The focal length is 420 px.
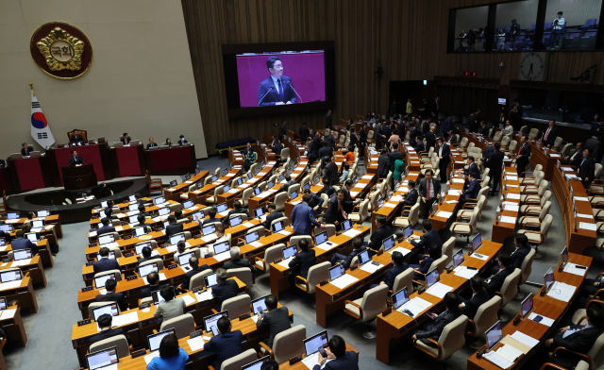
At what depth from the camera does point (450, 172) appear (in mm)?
12750

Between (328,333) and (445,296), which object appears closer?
(445,296)

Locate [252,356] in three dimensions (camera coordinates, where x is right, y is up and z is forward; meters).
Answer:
(-0.56, -1.93, 4.69)

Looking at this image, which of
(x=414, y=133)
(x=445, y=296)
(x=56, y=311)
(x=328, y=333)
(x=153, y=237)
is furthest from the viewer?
(x=414, y=133)

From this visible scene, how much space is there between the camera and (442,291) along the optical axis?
6012mm

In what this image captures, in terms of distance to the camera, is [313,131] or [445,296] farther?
[313,131]

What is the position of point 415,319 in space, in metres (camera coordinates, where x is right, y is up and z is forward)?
(1.49, -1.76, 5.47)

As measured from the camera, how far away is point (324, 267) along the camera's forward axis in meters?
6.76

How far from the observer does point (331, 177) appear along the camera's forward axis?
38.7 ft

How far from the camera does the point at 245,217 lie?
9.97m

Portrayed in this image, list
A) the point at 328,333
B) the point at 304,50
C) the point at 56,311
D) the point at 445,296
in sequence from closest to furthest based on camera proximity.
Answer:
1. the point at 445,296
2. the point at 328,333
3. the point at 56,311
4. the point at 304,50

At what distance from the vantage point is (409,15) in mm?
22547

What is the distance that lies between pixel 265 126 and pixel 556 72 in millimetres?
13087

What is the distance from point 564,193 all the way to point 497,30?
40.4 feet

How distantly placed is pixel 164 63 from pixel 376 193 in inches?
481

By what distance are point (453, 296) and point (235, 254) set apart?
146 inches

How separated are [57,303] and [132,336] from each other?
10.5ft

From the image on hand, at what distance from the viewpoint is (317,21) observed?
21.1 meters

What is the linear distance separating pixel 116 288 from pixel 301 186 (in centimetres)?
660

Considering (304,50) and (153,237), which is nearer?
(153,237)

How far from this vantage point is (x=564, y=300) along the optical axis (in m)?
5.57

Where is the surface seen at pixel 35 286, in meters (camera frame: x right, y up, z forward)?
(-5.55, -2.11, 8.67)

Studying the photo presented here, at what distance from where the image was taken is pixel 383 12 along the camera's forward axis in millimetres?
22234
